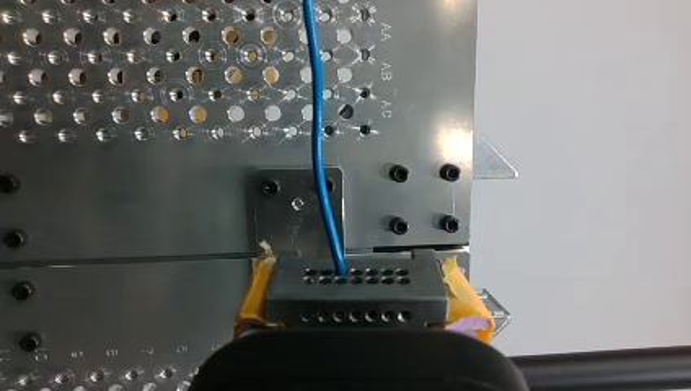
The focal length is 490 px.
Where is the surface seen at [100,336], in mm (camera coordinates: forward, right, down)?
(284, -142, 73)

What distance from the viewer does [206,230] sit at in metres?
0.277

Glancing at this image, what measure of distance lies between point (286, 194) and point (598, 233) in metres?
0.211

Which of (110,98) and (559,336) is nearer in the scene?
(110,98)

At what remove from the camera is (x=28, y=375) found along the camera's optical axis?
0.934ft

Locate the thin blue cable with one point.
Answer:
[321, 163]

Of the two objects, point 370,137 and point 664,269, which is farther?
point 664,269

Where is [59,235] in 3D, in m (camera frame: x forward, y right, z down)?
(0.271, -0.159, 0.014)

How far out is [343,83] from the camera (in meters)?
0.267

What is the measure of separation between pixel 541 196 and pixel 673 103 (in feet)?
0.318

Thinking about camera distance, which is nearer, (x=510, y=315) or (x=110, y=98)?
(x=110, y=98)

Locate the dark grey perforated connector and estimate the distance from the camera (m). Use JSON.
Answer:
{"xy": [359, 300], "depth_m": 0.105}

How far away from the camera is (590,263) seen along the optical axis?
1.097 feet

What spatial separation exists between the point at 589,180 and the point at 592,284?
76 mm

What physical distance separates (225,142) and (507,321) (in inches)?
8.29

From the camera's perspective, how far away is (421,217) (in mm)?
284

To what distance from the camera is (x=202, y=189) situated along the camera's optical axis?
0.893 ft

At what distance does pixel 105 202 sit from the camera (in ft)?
0.884

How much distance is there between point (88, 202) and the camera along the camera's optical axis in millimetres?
269
